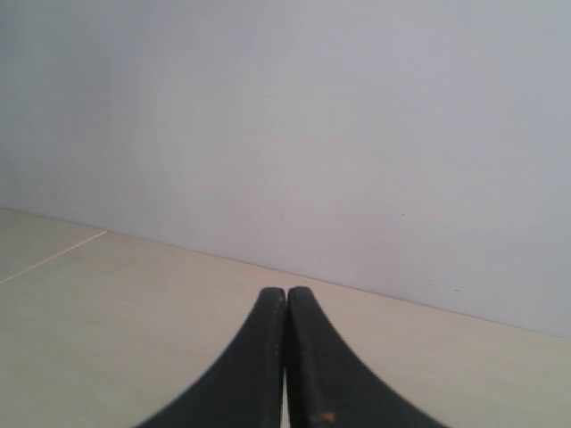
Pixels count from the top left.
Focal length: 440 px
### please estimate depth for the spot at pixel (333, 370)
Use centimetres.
Maybe 7.7 cm.

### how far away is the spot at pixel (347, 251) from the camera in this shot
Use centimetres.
It's about 74.2 cm away.

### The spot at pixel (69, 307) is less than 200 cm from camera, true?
Yes

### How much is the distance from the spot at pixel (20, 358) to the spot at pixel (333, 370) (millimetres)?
680 mm or so.

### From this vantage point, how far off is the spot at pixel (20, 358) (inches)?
Around 24.1 in.

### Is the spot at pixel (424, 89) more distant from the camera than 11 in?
Yes

